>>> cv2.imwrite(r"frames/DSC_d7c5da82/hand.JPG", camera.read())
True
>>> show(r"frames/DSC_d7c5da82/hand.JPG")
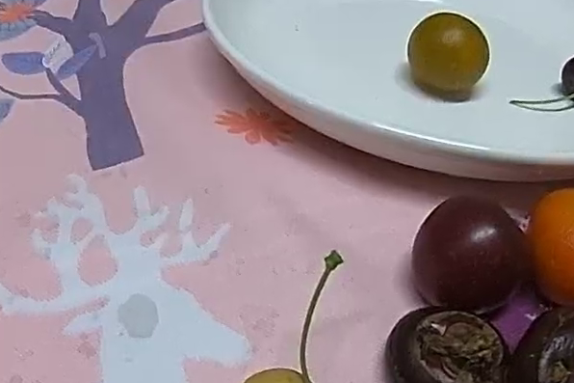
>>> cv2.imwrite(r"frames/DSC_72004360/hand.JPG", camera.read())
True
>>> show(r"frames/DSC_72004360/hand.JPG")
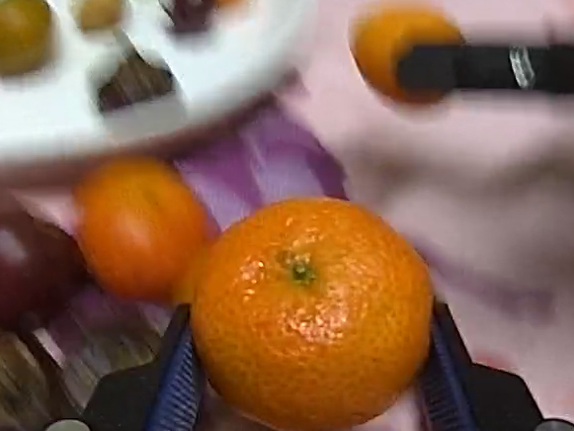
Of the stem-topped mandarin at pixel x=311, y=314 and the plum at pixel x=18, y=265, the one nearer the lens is the stem-topped mandarin.
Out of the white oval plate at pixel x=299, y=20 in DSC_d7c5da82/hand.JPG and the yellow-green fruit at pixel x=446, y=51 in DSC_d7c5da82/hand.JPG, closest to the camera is the yellow-green fruit.
